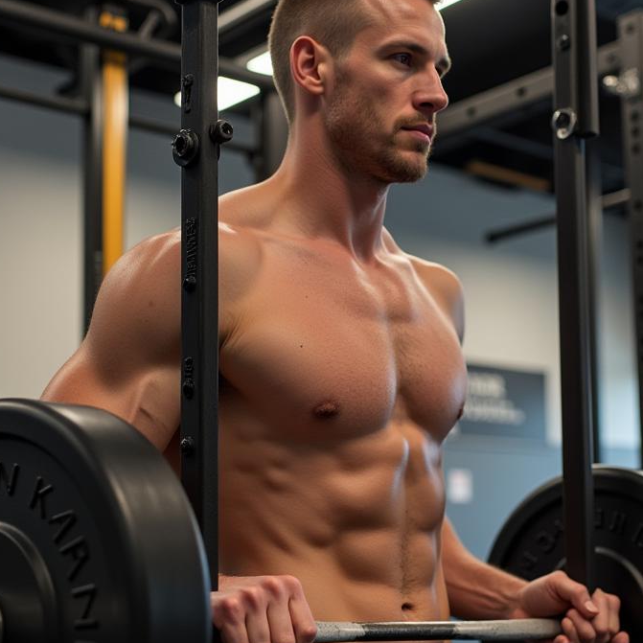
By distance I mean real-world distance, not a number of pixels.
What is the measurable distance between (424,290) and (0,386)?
4.82m

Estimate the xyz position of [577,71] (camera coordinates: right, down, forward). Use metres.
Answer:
(0.42, -0.41, 1.96)

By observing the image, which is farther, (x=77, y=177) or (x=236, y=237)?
(x=77, y=177)

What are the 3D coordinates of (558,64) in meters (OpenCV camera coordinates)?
(0.39, -0.42, 1.98)

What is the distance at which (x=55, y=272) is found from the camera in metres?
6.74

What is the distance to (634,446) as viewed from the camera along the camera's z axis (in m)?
9.89

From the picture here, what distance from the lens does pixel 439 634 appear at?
1498 millimetres

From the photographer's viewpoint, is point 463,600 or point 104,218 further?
point 104,218

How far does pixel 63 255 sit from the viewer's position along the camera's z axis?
6.82 m

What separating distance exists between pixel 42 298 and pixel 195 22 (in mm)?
5418

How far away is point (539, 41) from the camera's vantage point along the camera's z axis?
665cm

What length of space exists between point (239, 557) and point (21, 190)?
5.43 meters

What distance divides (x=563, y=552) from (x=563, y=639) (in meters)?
0.28

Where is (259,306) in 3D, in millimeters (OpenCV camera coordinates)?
(-87, -21, 1672)

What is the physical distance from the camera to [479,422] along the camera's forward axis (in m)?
8.61

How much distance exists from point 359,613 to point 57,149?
570 centimetres

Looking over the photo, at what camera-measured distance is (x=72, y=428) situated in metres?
1.16

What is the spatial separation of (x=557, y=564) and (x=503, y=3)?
4.80 m

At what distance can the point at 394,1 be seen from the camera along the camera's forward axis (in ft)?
6.00

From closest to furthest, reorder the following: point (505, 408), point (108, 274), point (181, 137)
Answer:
point (181, 137) < point (108, 274) < point (505, 408)

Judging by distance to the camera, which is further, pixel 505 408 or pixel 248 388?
pixel 505 408

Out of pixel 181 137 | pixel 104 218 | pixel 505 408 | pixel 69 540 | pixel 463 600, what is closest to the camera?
pixel 69 540

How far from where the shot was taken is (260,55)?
11.9ft
